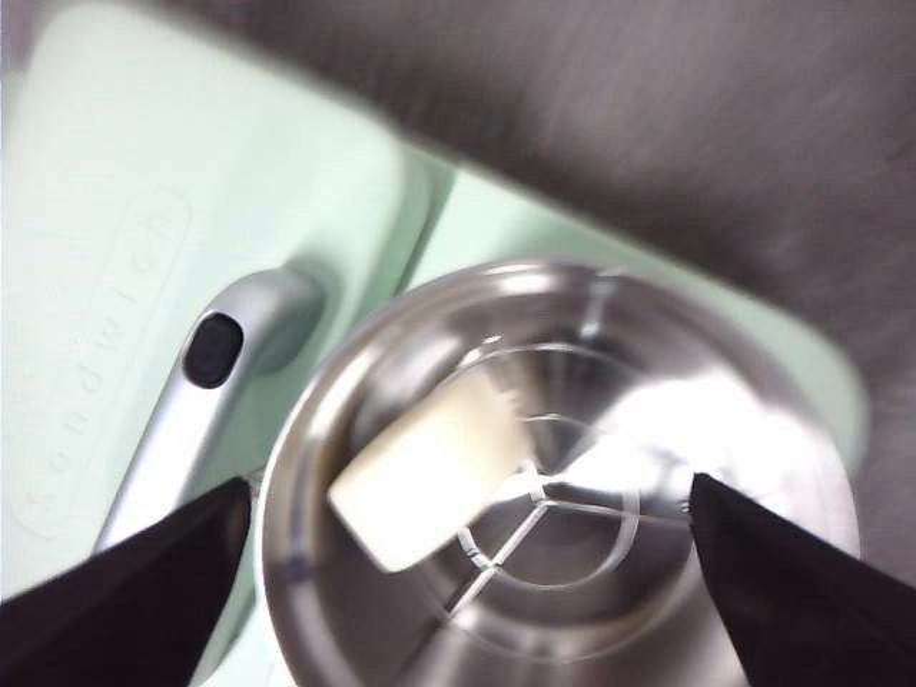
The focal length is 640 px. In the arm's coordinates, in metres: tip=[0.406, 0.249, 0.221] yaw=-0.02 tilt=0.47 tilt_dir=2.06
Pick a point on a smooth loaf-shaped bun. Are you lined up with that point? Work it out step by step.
Smooth loaf-shaped bun: pixel (425, 470)
Going straight down, the gripper lands at: (527, 448)
Gap right in the image ≈ -0.026 m
Gap up in the image ≈ -0.006 m
Image right, in the arm's axes = (cos(yaw), sin(yaw)) = (cos(-0.02), sin(-0.02)) = (1.000, -0.020)
Image up, in the arm's axes = (-sin(yaw), cos(yaw)) = (0.020, 1.000)
Move = gap right × image right + gap up × image up = -0.026 × (1.000, -0.020) + (-0.006) × (0.020, 1.000) = (-0.026, -0.005) m
New position = tip + move = (0.406, 0.249) + (-0.026, -0.005) = (0.380, 0.244) m
Distance to move = √((-0.026)² + (-0.005)²) = 0.026 m
Lined up (within 0.02 m)? 0.026 ≥ 0.02, so no
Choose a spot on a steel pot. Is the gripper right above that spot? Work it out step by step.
Steel pot: pixel (773, 431)
Going straight down, the gripper lands at: (527, 448)
Gap right in the image ≈ 0.063 m
Gap up in the image ≈ 0.009 m
Image right, in the arm's axes = (cos(yaw), sin(yaw)) = (cos(-0.02), sin(-0.02)) = (1.000, -0.020)
Image up, in the arm's axes = (-sin(yaw), cos(yaw)) = (0.020, 1.000)
Move = gap right × image right + gap up × image up = 0.063 × (1.000, -0.020) + 0.009 × (0.020, 1.000) = (0.063, 0.008) m
New position = tip + move = (0.406, 0.249) + (0.063, 0.008) = (0.469, 0.257) m
Distance to move = √(0.063² + 0.008²) = 0.064 m
Lined up (within 0.02 m)? 0.064 ≥ 0.02, so no
